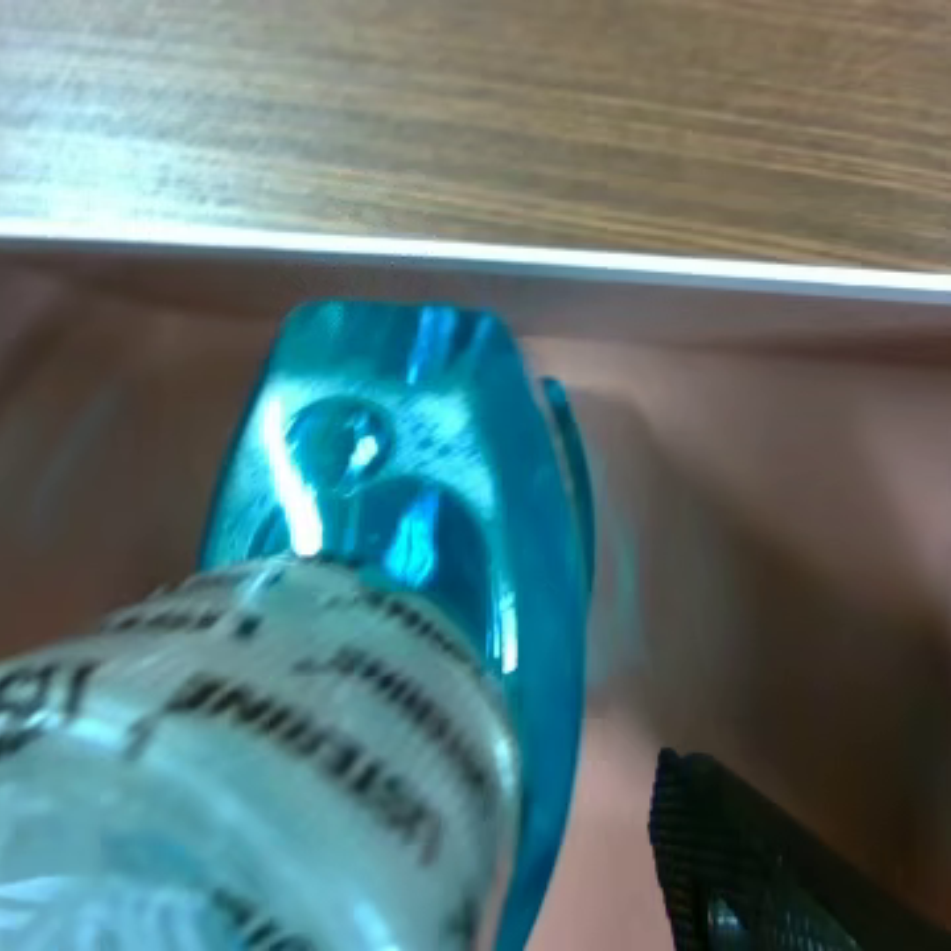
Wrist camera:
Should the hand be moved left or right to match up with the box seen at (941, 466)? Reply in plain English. To grasp the box seen at (941, 466), the jaws have to slide right.
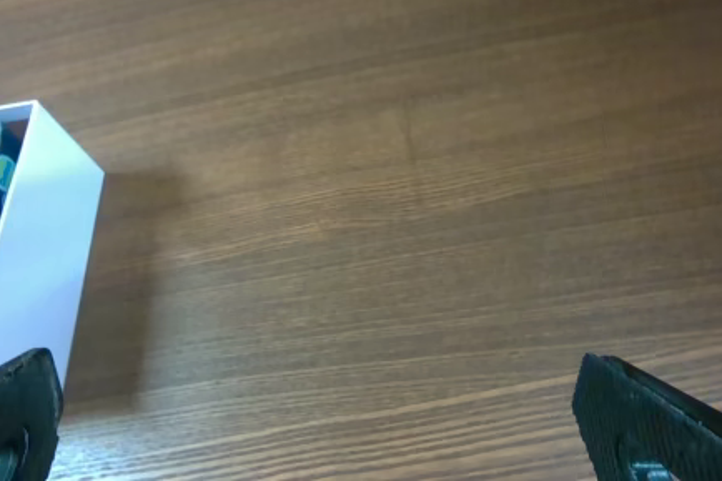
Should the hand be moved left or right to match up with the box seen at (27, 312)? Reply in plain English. To grasp the box seen at (27, 312), the jaws have to slide left.
